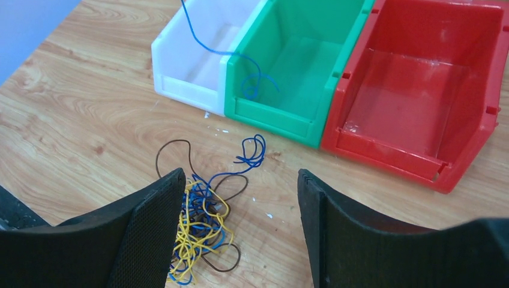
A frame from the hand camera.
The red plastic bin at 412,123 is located 23.2 cm from the end effector's fingertips.
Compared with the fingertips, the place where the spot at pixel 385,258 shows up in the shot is lower.
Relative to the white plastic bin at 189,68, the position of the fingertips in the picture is lower.
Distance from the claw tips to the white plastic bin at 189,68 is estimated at 29.6 cm.
